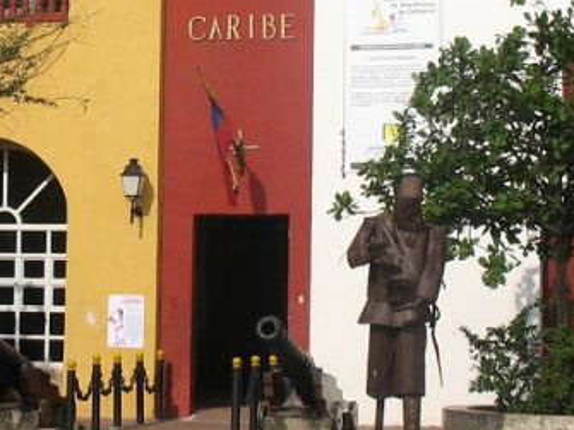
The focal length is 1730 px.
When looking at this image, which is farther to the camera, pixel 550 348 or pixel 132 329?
pixel 132 329

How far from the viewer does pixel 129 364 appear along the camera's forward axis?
20440 millimetres

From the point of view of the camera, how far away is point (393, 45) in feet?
66.2

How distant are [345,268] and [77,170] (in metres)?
3.49

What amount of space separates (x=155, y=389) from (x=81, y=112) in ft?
11.4

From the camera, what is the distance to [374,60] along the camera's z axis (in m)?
20.2

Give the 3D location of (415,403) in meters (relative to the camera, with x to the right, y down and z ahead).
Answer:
(1.02, 1.50, 14.10)

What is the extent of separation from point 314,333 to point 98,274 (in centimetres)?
268

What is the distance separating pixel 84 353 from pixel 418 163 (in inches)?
245

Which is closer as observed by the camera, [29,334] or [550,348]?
[550,348]

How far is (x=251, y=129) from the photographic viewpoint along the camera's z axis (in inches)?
806

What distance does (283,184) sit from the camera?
20.3 meters

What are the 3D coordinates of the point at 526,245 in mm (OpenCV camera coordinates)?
(2306, 290, 17018)

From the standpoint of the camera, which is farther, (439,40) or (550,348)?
(439,40)

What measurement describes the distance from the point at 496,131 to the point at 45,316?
24.7 ft

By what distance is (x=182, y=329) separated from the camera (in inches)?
806

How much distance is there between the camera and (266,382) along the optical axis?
60.7 ft

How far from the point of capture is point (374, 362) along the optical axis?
13.9m

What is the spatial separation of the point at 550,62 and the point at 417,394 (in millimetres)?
3914

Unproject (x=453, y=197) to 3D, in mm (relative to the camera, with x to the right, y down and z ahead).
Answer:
(1481, -159, 15696)

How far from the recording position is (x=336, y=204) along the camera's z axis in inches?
675
